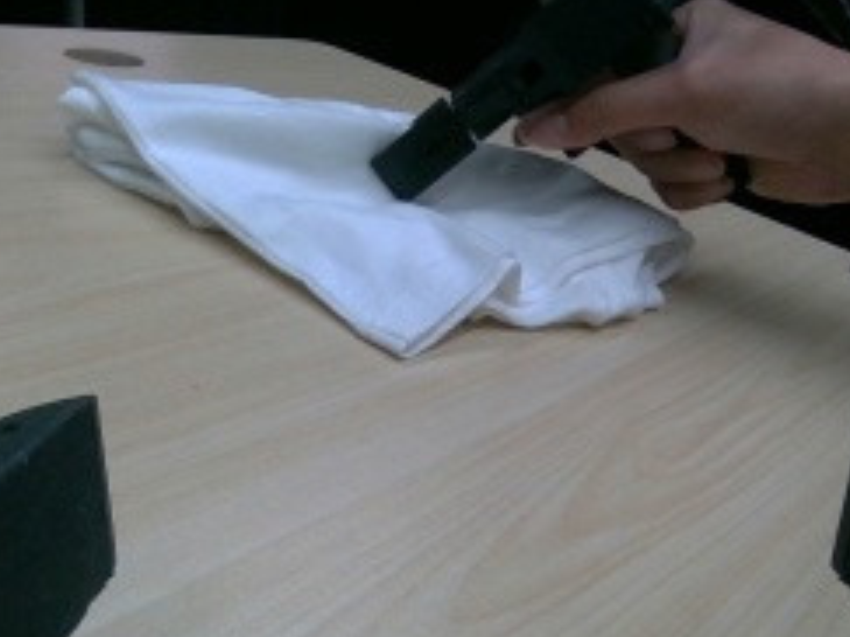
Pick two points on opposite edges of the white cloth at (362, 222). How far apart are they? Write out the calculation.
True span ≈ 25.4 cm
Endpoints: (68, 135), (645, 307)
Span in the image = √((645 − 68)² + (307 − 135)²) = 602 px
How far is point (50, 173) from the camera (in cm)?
31.2
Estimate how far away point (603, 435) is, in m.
0.223
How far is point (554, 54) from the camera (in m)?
0.273
